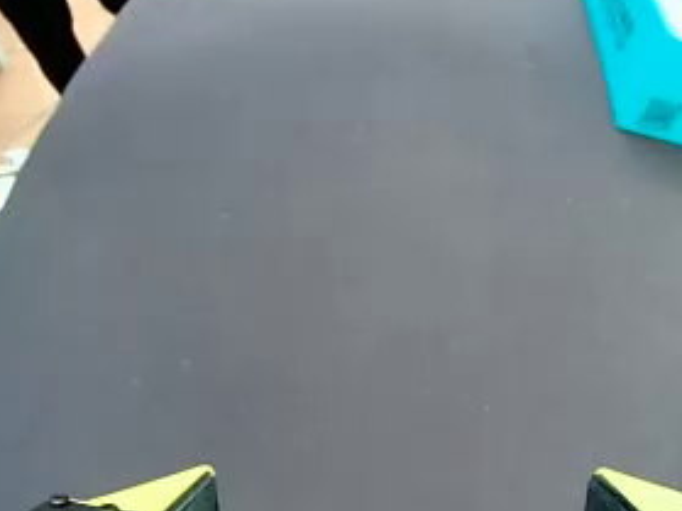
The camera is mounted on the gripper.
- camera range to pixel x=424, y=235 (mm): 434
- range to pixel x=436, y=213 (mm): 445
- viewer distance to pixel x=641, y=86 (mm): 449
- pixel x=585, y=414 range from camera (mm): 352
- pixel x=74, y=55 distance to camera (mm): 1122
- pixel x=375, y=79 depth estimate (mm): 532
